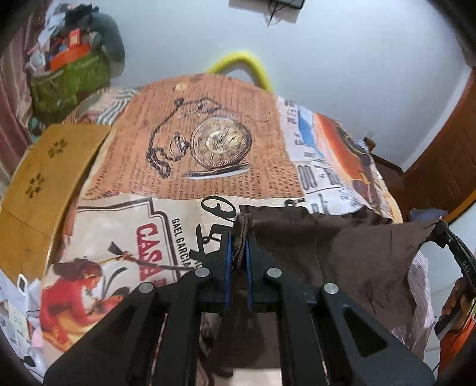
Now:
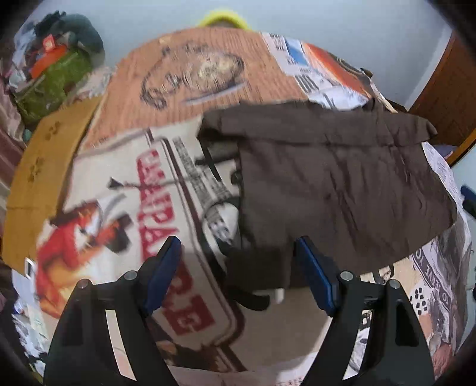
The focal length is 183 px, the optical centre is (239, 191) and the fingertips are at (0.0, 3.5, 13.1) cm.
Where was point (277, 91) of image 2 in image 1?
[276, 184]
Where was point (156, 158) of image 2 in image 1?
[155, 234]
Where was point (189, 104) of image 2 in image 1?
[192, 179]
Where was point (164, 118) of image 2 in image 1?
[166, 189]
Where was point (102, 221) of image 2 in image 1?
[105, 288]
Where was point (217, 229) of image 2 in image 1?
[204, 328]
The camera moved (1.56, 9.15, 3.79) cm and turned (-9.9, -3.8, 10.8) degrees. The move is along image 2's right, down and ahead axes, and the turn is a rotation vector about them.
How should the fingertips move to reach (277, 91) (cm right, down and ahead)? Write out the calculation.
Match in image 1: (276, 184)
Lens distortion: too large to triangulate
Depth by eye ≈ 28.2 cm
Right of the camera ≈ 6.6 cm
Down from the camera ≈ -17.4 cm
Offset = (right, down, depth) - fingertips = (6.6, -17.4, 28.2) - (0.0, 3.5, 13.1) = (6.6, -20.9, 15.1) cm
Would the fingertips close on that exact spot? no
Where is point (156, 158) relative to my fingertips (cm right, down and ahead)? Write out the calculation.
Match in image 1: (155, 234)
Lens distortion: too large to triangulate
Depth by eye ≈ 24.1 cm
Right of the camera ≈ -11.8 cm
Down from the camera ≈ -4.7 cm
Offset = (right, down, depth) - fingertips = (-11.8, -4.7, 24.1) - (0.0, 3.5, 13.1) = (-11.8, -8.2, 11.0) cm
Would the fingertips close on that exact spot? no
